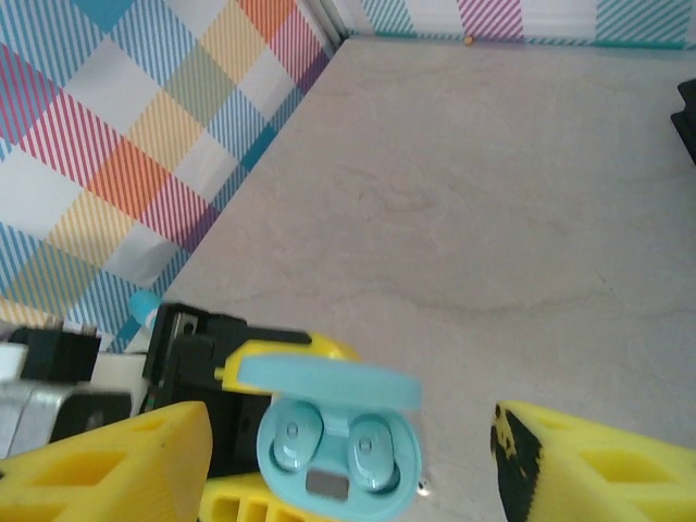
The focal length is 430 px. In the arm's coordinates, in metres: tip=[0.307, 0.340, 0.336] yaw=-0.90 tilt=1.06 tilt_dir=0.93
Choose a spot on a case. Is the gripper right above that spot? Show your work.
Case: pixel (339, 485)
Going straight down, the gripper lands at: (424, 454)
Offset right in the image ≈ -0.028 m
Offset up in the image ≈ -0.008 m
Image right, in the arm's axes = (cos(yaw), sin(yaw)) = (cos(-0.90), sin(-0.90)) = (0.622, -0.783)
Image up, in the arm's axes = (-sin(yaw), cos(yaw)) = (0.783, 0.622)
Move = offset right * image right + offset up * image up = -0.028 * (0.622, -0.783) + (-0.008) * (0.783, 0.622) = (-0.024, 0.017) m
Target = tip + move = (0.307, 0.340) + (-0.024, 0.017) = (0.283, 0.357) m
Distance to move = sqrt((-0.024)^2 + 0.017^2) = 0.029 m
Lined up (within 0.02 m)? 0.029 >= 0.02, so no
